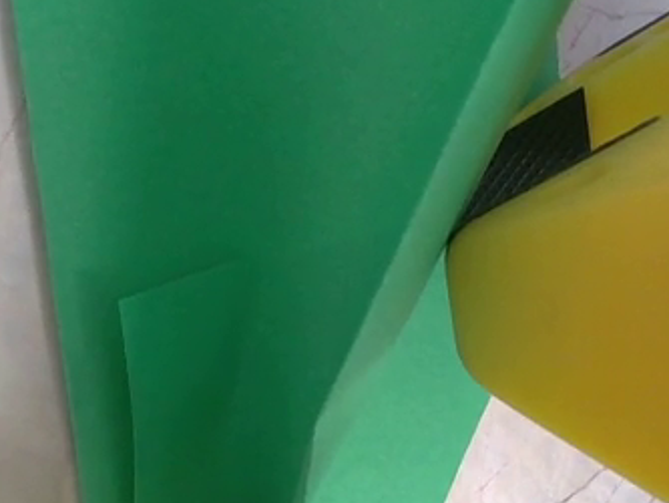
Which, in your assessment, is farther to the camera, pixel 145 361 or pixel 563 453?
pixel 563 453

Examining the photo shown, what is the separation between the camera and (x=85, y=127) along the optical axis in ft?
0.259

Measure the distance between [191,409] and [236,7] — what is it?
1.77 inches

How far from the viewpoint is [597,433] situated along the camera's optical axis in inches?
2.67

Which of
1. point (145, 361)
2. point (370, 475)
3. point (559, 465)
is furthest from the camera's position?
point (559, 465)

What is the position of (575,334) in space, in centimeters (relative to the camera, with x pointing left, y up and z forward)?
(-2.0, -0.7, 6.7)

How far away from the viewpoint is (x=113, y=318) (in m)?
0.081

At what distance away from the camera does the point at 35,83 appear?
0.076m

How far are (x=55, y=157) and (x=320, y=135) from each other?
30 millimetres

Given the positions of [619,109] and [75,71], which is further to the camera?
[619,109]

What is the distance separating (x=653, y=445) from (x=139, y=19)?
6.3 cm

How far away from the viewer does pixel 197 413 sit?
0.087m

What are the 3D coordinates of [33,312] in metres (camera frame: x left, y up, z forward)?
(0.030, -0.006, 0.076)

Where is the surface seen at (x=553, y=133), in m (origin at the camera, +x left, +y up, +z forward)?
(-0.030, 0.016, 0.111)

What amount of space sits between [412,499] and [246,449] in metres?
0.033

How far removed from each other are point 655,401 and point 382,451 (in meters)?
0.053

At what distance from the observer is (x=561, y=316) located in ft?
0.223

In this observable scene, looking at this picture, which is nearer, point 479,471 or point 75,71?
point 75,71

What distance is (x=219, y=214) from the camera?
0.088 meters

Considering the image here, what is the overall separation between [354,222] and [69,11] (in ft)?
0.127

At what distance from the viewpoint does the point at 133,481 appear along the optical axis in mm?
82

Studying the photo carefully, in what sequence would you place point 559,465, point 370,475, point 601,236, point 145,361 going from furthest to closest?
point 559,465, point 370,475, point 145,361, point 601,236

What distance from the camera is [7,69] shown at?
0.075 m
